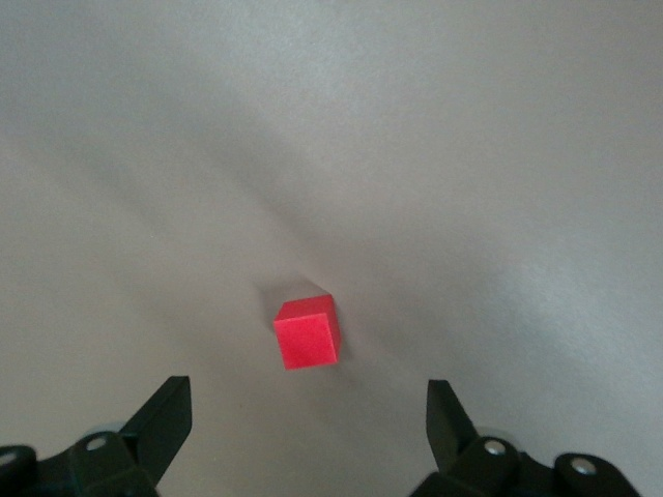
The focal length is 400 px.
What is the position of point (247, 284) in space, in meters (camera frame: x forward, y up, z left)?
(0.251, -0.020, 0.055)

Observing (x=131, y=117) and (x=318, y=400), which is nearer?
(x=131, y=117)

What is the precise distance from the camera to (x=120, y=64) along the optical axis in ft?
0.749

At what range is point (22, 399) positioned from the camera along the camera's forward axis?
289mm

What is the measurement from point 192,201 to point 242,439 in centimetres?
16.6

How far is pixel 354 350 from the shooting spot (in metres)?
0.254

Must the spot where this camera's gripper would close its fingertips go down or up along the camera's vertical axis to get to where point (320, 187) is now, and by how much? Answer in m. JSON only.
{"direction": "up", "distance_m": 0.100}

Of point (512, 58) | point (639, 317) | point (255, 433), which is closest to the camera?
point (512, 58)

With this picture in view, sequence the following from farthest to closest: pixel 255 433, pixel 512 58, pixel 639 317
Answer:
1. pixel 255 433
2. pixel 639 317
3. pixel 512 58

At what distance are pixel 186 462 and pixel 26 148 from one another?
9.24 inches

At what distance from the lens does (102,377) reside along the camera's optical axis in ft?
0.912

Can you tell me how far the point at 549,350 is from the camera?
241mm

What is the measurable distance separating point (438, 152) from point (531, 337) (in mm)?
124

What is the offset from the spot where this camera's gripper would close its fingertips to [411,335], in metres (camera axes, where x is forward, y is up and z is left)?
(0.083, 0.011, -0.058)

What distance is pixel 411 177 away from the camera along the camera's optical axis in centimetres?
22.6

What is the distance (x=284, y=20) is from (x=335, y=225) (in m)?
0.114

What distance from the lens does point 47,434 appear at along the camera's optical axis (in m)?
0.294

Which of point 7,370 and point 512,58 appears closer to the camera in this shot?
point 512,58

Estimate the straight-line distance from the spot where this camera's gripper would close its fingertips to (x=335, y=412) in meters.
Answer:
0.111

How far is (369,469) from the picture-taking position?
273 mm

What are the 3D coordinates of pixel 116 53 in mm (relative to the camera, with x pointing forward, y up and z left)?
(227, 114, 125)

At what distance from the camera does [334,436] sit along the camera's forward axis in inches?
10.62

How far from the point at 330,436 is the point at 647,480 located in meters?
0.203

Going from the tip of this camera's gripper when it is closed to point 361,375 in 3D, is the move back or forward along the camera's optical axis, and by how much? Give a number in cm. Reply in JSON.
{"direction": "forward", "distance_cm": 9.3}

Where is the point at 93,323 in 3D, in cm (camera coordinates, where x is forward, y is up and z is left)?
(26.9, -4.8, 16.3)

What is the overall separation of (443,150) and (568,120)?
0.066m
